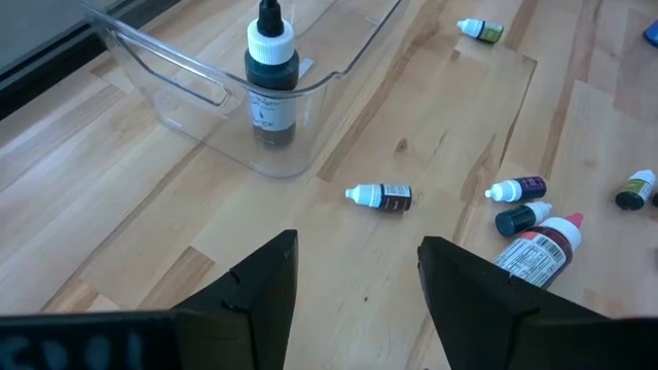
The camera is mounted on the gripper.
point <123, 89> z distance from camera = 0.285 m
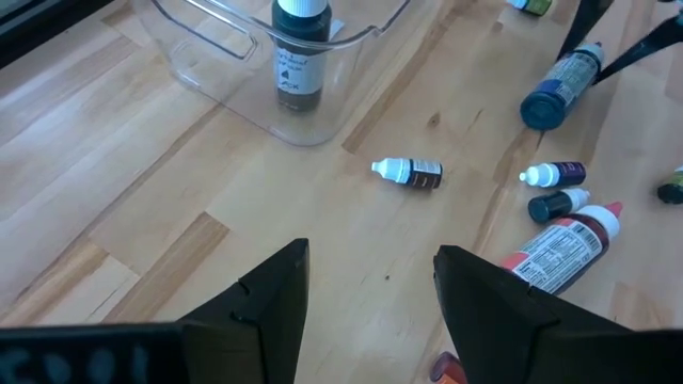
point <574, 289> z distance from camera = 0.239 m
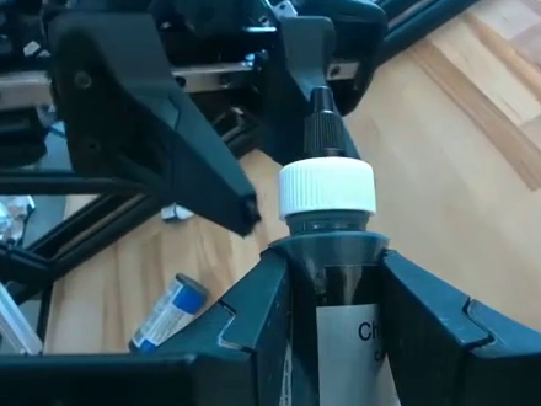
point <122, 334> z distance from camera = 0.427 m
